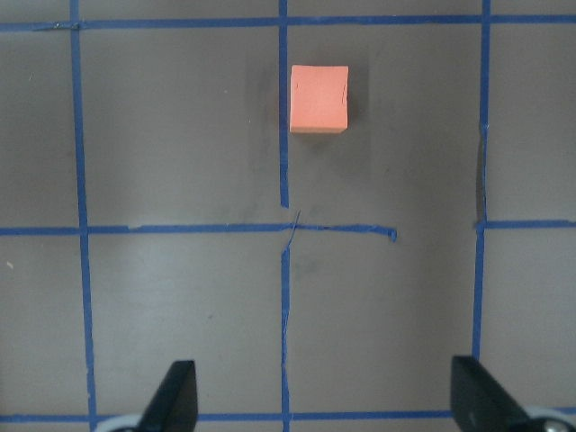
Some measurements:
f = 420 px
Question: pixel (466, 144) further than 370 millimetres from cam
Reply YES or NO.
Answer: YES

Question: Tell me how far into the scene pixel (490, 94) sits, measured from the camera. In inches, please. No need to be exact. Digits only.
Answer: 19

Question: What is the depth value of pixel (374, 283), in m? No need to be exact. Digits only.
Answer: 0.51

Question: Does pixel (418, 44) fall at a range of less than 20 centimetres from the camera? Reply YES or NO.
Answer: NO

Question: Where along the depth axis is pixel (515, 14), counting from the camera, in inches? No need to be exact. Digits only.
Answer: 19

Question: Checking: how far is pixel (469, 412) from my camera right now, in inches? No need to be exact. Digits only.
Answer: 5

